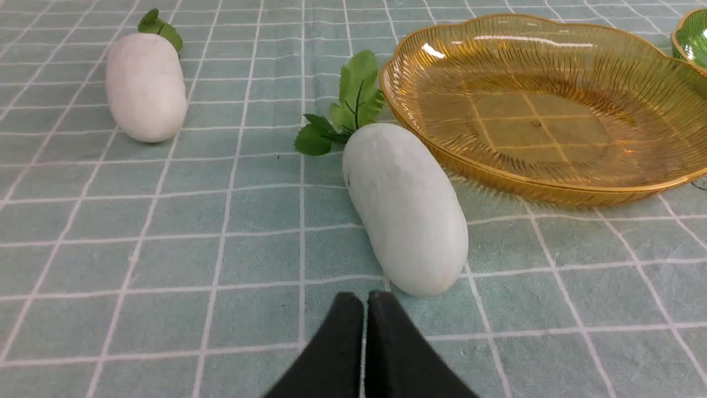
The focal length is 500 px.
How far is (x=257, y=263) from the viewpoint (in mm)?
282

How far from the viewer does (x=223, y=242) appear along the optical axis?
29.4 centimetres

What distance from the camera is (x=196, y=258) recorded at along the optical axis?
0.285 metres

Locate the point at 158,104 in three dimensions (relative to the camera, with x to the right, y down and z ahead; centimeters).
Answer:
(-13.7, -7.0, 34.8)

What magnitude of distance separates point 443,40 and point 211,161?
0.228 metres

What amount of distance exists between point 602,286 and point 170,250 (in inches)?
9.52

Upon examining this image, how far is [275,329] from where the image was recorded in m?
0.251

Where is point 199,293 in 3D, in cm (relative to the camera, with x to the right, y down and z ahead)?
(-8.3, 4.7, 26.7)

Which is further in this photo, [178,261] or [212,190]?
[212,190]

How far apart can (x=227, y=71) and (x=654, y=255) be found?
366mm

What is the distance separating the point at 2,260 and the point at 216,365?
0.149 metres

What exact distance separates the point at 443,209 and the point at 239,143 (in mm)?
184

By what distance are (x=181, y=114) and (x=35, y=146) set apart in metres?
0.108

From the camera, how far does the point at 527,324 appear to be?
0.835ft

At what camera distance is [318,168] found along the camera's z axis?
0.346m

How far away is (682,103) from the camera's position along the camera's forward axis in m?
0.380

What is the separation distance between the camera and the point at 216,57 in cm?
47.8

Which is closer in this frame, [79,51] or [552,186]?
[552,186]

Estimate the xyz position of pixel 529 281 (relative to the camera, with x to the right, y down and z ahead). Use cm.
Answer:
(9.5, 4.2, 27.4)

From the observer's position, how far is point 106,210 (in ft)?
1.029

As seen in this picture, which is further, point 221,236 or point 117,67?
point 117,67

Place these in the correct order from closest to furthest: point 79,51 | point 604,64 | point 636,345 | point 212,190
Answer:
point 636,345 < point 212,190 < point 604,64 < point 79,51

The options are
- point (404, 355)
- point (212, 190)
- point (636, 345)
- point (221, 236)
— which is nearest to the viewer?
point (404, 355)
